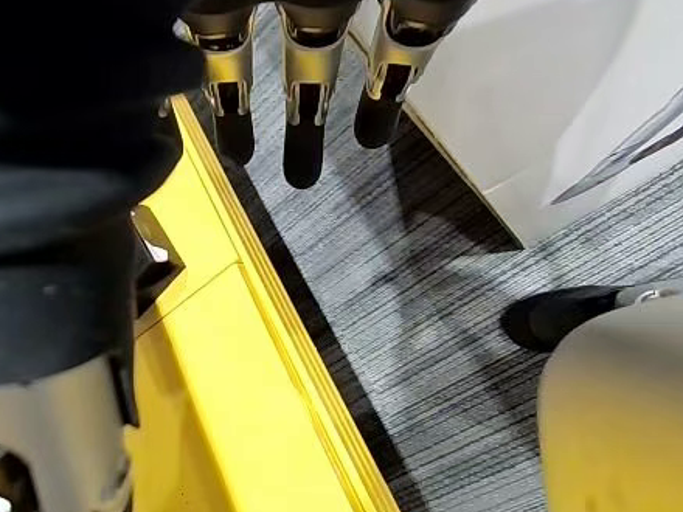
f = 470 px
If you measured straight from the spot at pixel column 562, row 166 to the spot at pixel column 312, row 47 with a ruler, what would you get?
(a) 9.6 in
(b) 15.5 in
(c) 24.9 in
a
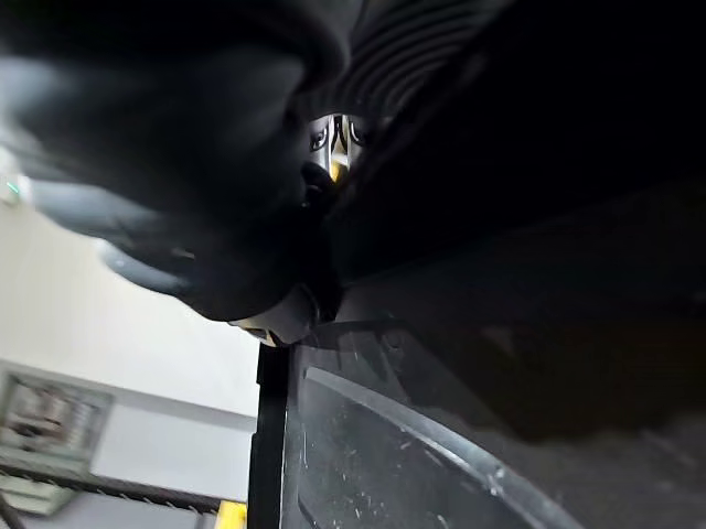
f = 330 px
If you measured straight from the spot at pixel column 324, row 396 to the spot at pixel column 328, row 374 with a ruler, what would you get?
0.4 in
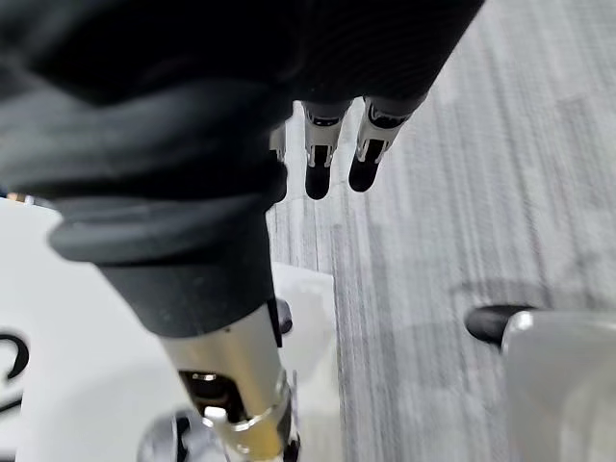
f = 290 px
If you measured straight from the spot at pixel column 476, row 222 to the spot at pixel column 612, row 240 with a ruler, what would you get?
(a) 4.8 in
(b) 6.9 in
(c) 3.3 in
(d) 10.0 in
b
